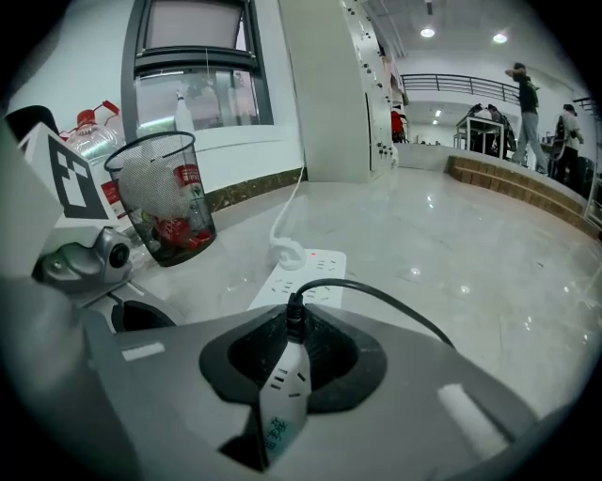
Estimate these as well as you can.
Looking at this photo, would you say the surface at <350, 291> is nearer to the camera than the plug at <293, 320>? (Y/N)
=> N
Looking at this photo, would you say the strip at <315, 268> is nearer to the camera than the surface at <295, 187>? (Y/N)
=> Y
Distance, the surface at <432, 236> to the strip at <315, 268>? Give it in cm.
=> 25.2
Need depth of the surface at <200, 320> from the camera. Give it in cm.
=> 14.0
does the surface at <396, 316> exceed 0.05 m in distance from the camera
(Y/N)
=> Y
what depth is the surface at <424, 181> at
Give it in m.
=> 0.649
